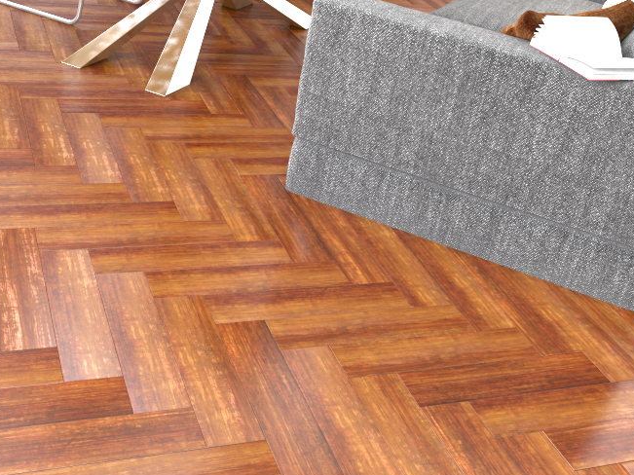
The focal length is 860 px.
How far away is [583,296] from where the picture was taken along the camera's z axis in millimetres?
2654

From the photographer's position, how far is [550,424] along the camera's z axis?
2083 millimetres

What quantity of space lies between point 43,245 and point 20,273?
15 cm

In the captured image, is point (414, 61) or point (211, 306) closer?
point (211, 306)

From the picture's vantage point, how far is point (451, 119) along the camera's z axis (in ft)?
8.62

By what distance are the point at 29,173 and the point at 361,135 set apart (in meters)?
1.07

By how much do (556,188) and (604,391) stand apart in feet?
2.11

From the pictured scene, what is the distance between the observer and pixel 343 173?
9.36 feet

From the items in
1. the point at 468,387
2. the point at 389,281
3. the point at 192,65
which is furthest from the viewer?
the point at 192,65

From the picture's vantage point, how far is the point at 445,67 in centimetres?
257

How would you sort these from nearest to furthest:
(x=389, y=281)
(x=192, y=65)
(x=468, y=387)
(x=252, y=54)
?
(x=468, y=387) < (x=389, y=281) < (x=192, y=65) < (x=252, y=54)

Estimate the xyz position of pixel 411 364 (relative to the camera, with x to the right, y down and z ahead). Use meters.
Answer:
(0.24, 0.33, 2.21)

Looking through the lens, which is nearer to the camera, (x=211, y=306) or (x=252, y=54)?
(x=211, y=306)

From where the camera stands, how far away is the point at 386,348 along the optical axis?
2.25 meters

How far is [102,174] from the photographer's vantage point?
9.39ft

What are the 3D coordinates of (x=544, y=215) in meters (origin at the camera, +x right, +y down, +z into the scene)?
(0.69, -0.06, 2.62)

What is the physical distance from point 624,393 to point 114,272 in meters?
1.40

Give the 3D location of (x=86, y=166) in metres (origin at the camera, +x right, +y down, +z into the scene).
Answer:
(-0.77, -0.23, 2.89)

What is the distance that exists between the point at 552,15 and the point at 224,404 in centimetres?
154

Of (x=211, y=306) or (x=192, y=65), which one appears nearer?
(x=211, y=306)

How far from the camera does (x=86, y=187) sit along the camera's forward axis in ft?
9.08

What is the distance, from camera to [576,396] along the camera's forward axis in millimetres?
2200

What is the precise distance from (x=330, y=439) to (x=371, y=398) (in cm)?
19
